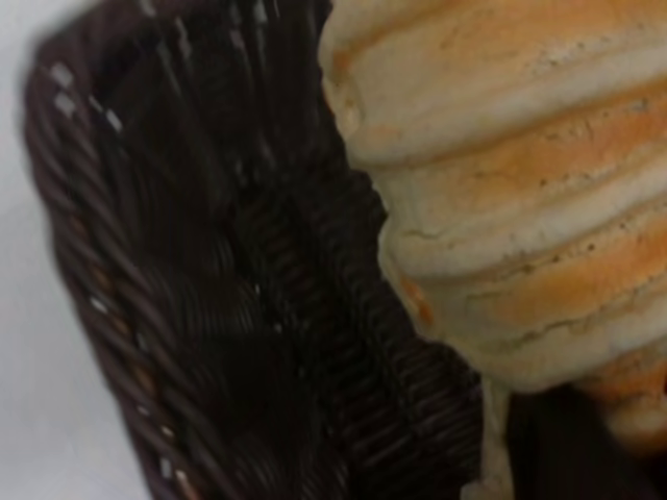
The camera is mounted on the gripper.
Input: what depth is the spot at pixel 582,26 at
Output: About 9.3 cm.
Input: Measure the spot at pixel 507,125 to the spot at pixel 2,51, straight line.
Output: About 22.9 cm.
Input: Quick one: depth of the spot at pixel 462,165?
Output: About 10.0 cm.
Input: Say which is nearer to the lens: the spot at pixel 507,125 or the spot at pixel 2,51.
Output: The spot at pixel 507,125.
Input: the spot at pixel 633,231 or the spot at pixel 25,317 nearer to camera
Output: The spot at pixel 633,231.
Input: What's the length of the vector from the spot at pixel 582,26 to the spot at pixel 462,165?
Output: About 2.6 cm.
Input: i need the depth for the spot at pixel 581,304
Output: About 9.8 cm.
